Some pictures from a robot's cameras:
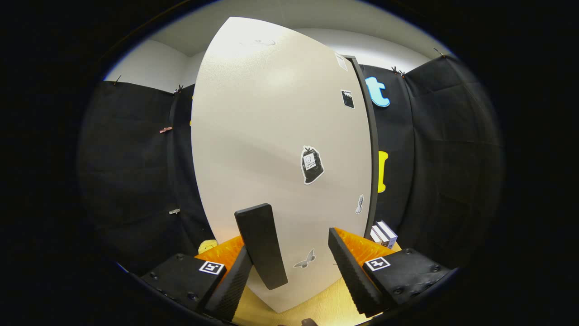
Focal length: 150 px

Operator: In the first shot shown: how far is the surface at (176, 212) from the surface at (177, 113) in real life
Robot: 83.1 cm
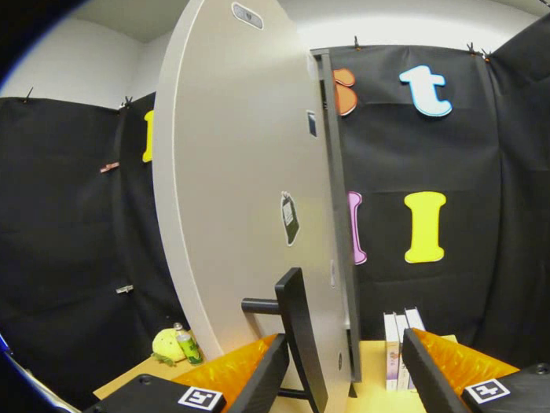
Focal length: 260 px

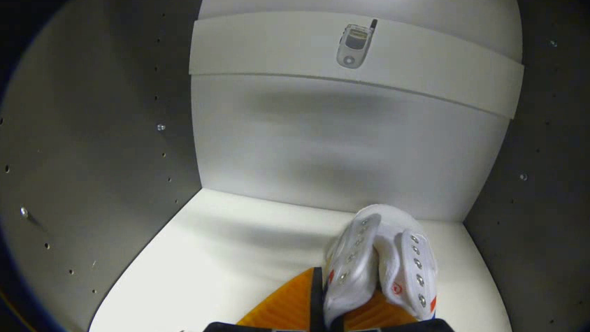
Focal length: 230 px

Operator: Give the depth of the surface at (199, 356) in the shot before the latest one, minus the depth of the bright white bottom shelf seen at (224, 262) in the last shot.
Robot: 55.8 cm
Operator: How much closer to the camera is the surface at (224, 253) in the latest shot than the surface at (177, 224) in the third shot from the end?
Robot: 57.4 cm
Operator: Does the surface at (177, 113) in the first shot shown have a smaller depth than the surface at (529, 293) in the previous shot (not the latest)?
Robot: No
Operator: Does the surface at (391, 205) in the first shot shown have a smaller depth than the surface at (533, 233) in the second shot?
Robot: No
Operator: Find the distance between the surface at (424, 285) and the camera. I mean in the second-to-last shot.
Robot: 83.4 cm
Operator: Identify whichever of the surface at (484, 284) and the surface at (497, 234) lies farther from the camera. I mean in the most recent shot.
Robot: The surface at (497, 234)
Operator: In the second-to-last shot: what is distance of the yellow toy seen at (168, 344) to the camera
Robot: 74.1 cm
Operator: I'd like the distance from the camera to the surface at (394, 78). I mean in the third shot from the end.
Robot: 69.6 cm
